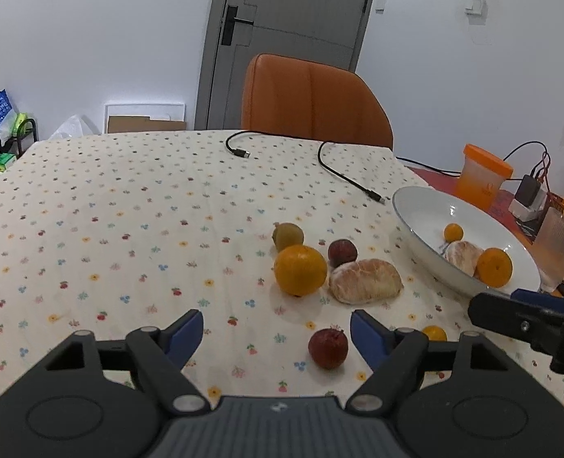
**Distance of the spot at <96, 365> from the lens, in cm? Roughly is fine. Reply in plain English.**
The distance from the camera to the spot at <96, 365> is 6 cm.

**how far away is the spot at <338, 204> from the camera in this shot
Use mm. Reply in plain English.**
The spot at <338, 204> has a depth from the camera of 348 mm.

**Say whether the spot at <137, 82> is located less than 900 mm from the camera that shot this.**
No.

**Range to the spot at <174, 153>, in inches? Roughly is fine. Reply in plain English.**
From where the picture was taken, the spot at <174, 153> is about 15 in away.

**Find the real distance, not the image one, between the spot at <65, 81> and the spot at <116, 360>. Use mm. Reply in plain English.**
Straight-line distance, the spot at <65, 81> to the spot at <116, 360>: 1776 mm.

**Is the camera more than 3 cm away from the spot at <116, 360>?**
Yes.

